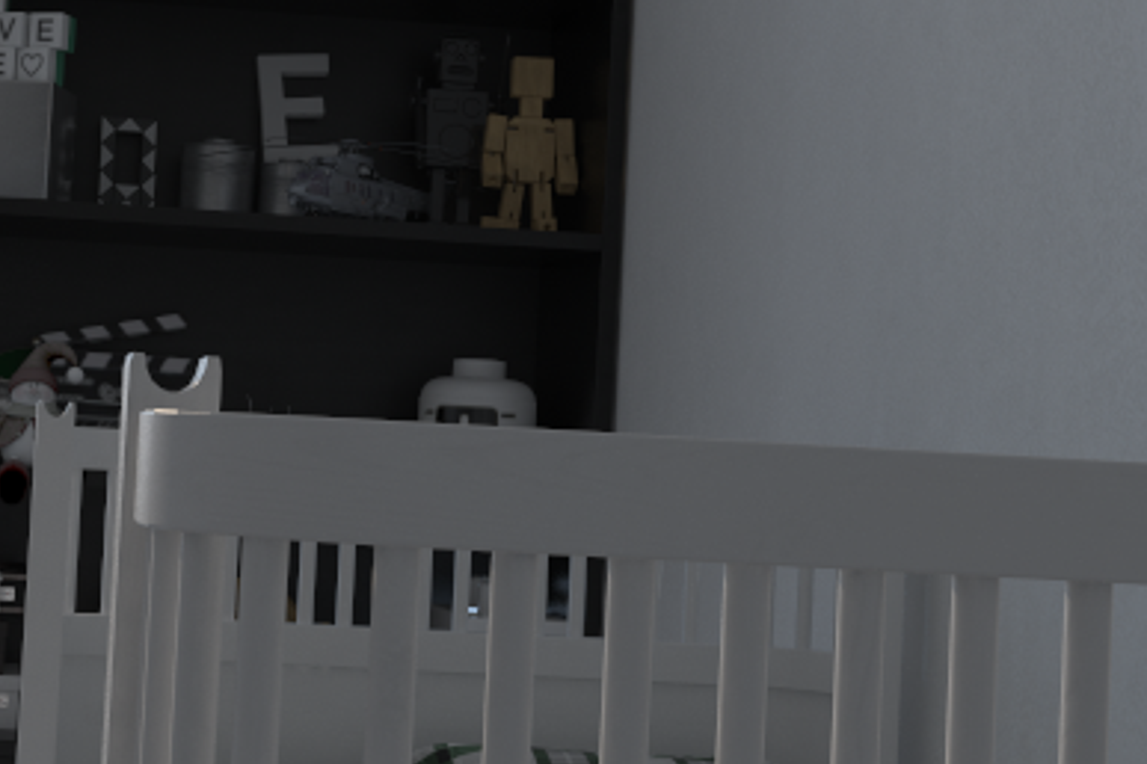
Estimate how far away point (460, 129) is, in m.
3.162
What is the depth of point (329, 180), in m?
3.083
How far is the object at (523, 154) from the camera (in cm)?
314.7
